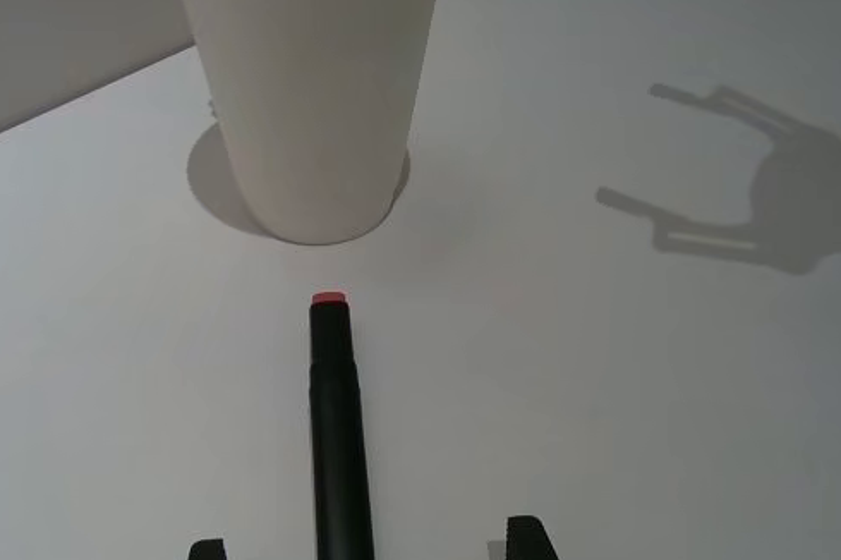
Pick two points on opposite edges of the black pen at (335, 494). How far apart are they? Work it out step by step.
Actual span ~ 1.5 cm
Edges: (315, 495), (368, 493)
Apparent span = sqrt((368 - 315)**2 + (495 - 493)**2) = 53 px
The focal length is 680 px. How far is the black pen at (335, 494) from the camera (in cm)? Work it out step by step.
Distance = focal length * actual span / apparent span = 680 * 1.5 / 53 = 19.2 cm
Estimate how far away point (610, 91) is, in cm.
32.5
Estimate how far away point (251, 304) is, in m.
0.244
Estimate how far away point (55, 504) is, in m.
0.198
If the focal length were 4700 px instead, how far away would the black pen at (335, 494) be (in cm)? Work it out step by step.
Distance = focal length * actual span / apparent span = 4700 * 1.5 / 53 = 133.0 cm
